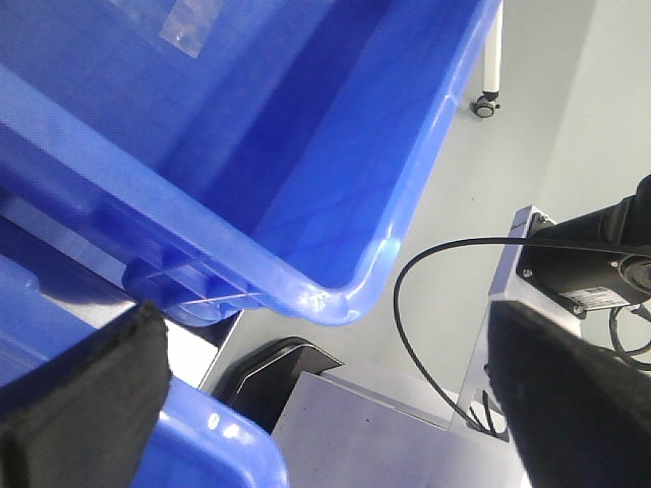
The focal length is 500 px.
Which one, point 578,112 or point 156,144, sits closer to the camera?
point 156,144

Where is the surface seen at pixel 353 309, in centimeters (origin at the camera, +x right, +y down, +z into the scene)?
(1.1, 3.7, 20.7)

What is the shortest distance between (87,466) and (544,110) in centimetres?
201.1

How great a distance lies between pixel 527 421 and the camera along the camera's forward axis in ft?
0.309

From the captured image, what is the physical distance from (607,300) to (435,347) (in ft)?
3.166

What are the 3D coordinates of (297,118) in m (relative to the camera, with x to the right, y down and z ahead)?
(-0.024, -0.084, 0.408)

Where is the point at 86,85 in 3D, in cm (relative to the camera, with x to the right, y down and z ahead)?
(-15.4, -8.7, 32.3)

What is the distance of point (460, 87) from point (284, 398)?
36.96 inches

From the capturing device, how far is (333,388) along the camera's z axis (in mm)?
925

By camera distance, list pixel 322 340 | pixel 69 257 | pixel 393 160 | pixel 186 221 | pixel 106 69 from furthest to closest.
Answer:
pixel 322 340 → pixel 106 69 → pixel 69 257 → pixel 393 160 → pixel 186 221

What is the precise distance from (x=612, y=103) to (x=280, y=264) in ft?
7.350

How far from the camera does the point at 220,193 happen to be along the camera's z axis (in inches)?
14.13

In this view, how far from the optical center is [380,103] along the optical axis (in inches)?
12.93

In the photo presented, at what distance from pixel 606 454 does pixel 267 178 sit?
327 millimetres

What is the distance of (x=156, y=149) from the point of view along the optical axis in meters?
0.340

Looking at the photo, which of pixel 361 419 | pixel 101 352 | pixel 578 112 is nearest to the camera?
pixel 101 352

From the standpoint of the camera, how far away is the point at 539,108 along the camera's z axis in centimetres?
184.3

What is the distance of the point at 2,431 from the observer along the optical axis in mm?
61

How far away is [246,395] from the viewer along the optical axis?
41.09 inches

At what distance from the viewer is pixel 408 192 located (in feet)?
0.774

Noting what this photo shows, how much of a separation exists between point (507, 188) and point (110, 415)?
172.1 centimetres

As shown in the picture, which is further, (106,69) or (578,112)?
(578,112)

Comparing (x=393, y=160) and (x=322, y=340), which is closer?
(x=393, y=160)
